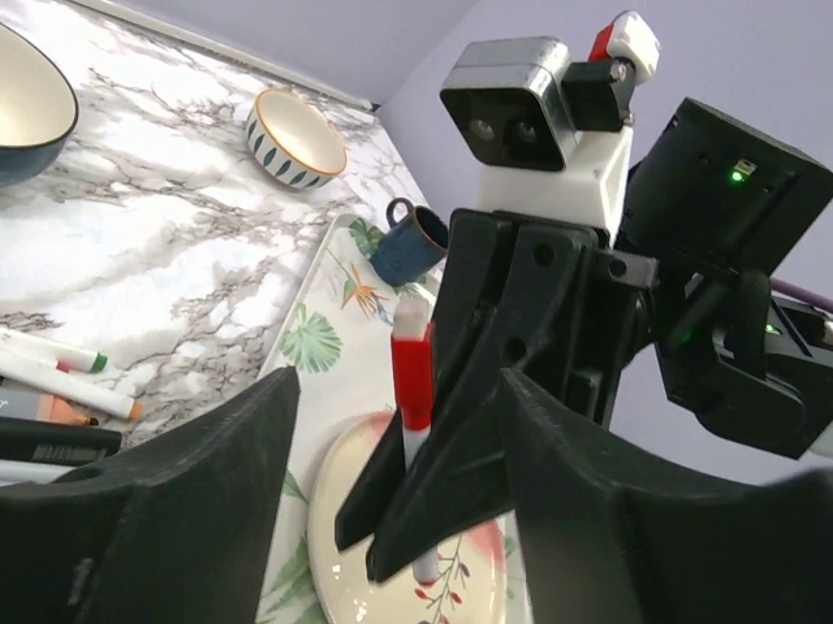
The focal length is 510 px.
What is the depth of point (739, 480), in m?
0.64
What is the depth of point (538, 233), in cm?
16.6
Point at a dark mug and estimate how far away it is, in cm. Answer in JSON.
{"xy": [414, 243], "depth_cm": 54.5}
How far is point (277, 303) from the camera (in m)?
0.46
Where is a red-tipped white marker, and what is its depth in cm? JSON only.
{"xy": [411, 354], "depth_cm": 13.4}
